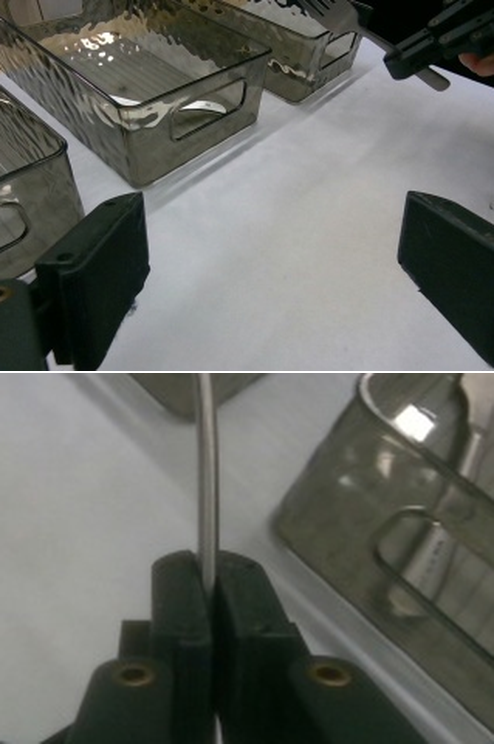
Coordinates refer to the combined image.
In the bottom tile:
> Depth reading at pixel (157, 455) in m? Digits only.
0.209
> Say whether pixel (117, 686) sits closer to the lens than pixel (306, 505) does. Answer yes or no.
Yes
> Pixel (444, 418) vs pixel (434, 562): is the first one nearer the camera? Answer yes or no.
No
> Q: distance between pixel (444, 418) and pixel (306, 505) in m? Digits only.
0.122
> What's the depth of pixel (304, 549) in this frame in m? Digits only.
0.201
